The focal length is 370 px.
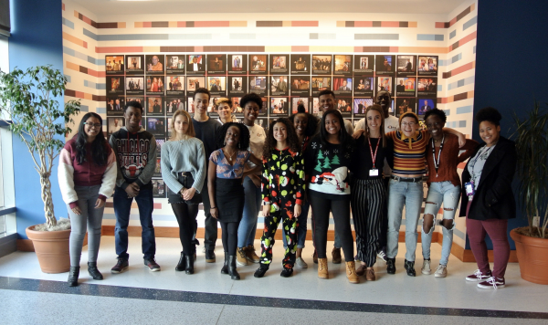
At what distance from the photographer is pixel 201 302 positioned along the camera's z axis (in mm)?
3061

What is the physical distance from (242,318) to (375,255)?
1.50 metres

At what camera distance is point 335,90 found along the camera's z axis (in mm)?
4969

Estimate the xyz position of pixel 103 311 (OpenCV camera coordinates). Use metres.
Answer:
(-1.34, 1.17, 2.89)

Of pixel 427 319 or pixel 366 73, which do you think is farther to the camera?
pixel 366 73

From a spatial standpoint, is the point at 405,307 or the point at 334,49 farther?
the point at 334,49

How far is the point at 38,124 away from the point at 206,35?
2.33m

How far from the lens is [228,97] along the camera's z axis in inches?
198

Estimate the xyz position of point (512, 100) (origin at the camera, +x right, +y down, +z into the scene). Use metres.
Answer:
(2.64, -0.68, 4.07)

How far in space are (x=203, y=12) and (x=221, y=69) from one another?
0.79 m

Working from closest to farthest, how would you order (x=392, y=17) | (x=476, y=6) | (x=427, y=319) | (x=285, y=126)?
(x=427, y=319)
(x=285, y=126)
(x=476, y=6)
(x=392, y=17)

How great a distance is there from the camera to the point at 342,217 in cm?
348

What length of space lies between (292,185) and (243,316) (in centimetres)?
123

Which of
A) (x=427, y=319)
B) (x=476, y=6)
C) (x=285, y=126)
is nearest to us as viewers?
(x=427, y=319)

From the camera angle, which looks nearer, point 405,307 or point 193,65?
point 405,307

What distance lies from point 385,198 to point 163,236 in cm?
309

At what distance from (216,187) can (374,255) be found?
5.52 ft

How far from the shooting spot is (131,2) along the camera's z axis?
14.9 ft

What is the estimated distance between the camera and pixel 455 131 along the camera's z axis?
3570 millimetres

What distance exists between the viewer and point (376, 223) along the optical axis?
3.57 meters

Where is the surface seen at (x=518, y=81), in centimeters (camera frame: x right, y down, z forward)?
(270, -89, 407)

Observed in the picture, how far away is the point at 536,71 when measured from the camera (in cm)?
405

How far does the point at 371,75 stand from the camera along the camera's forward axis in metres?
4.93
